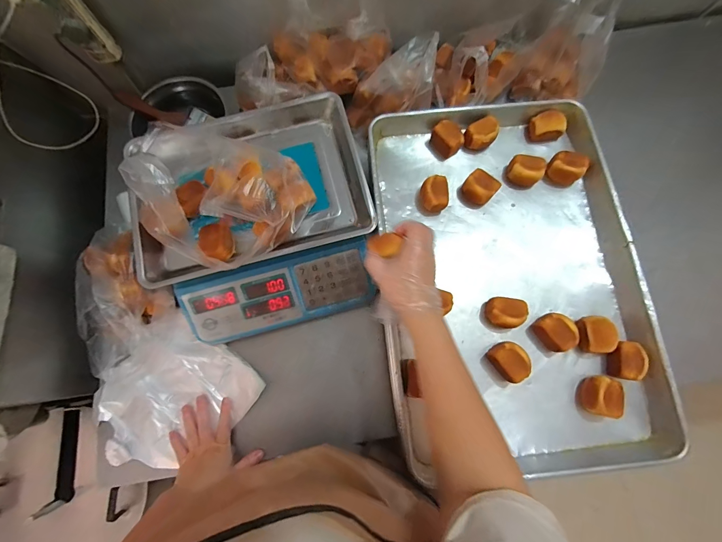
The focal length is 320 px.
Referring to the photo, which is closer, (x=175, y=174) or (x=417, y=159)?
(x=175, y=174)

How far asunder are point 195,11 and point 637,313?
956 millimetres

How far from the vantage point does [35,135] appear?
71.9 centimetres

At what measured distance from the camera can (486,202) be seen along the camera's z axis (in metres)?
0.597

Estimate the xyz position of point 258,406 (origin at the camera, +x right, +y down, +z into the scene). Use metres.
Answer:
(-0.189, 0.249, 0.594)

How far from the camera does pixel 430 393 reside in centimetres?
37.4

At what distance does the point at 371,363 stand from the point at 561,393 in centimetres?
31.5

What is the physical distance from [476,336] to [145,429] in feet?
1.969

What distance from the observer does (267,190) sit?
435mm

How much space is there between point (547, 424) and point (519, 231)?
331 mm

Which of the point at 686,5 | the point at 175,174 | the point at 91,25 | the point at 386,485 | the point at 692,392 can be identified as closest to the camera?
the point at 386,485

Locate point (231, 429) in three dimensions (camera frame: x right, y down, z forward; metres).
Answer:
(-0.230, 0.281, 0.573)

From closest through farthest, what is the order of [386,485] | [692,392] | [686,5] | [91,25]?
[386,485], [91,25], [686,5], [692,392]

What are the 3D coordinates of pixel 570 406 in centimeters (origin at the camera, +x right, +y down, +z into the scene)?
(33.3, 21.6, 51.4)

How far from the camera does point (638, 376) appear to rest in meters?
0.487

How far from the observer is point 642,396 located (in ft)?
1.661

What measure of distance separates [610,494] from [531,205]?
1505 millimetres

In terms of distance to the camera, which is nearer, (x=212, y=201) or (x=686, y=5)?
(x=212, y=201)

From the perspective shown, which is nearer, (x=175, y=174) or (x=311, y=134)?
(x=175, y=174)

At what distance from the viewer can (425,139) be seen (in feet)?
2.059

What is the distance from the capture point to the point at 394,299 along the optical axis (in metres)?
0.422

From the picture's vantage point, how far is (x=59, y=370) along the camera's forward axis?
589 mm

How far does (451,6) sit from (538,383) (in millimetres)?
772
